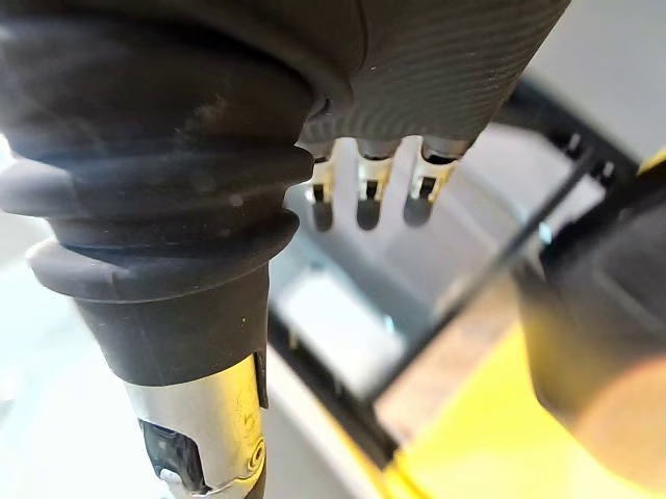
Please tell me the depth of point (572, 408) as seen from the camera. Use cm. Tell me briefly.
Somewhere near 15.5 centimetres.

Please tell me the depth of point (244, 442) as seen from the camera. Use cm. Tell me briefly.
Somewhere near 8.1 centimetres.

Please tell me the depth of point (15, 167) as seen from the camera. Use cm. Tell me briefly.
Somewhere near 4.8 centimetres.

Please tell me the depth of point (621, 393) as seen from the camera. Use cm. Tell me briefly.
Somewhere near 14.7 centimetres.

